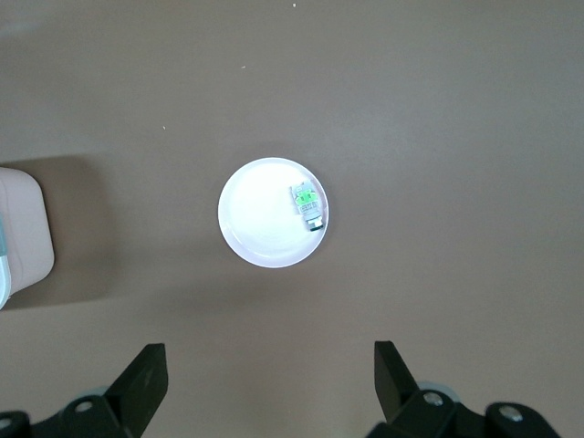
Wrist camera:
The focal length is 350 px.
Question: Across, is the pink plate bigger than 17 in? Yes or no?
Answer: no

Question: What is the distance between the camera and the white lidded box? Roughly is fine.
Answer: Somewhere near 21 in.

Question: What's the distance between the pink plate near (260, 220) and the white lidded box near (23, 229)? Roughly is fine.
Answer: 14 in or so.

